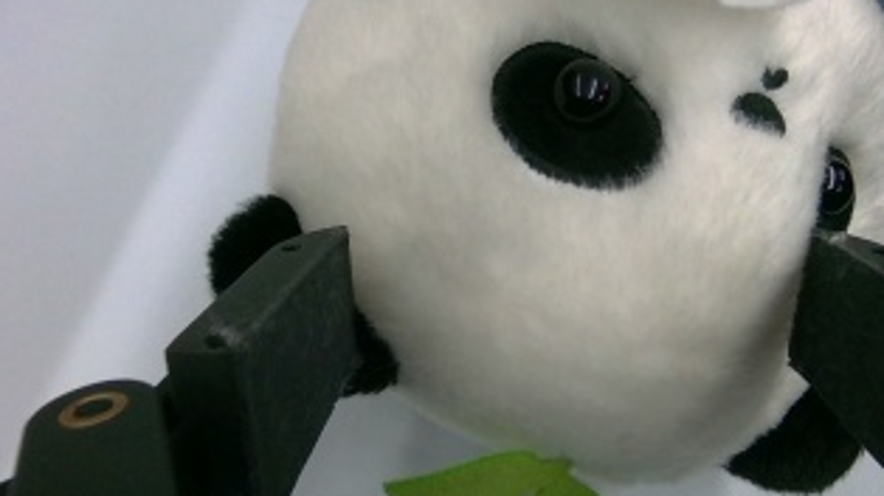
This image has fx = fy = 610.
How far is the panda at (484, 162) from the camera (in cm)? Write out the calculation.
Real size ≈ 9.7 cm
Edge pixels: (279, 109), (805, 245)
Apparent size = √((805 − 279)² + (245 − 109)²) = 543 px
Depth = focal length × real size / apparent size = 610 × 9.7 / 543 = 10.9 cm
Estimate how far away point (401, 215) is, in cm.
11.4
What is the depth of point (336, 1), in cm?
11.9
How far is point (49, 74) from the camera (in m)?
0.195
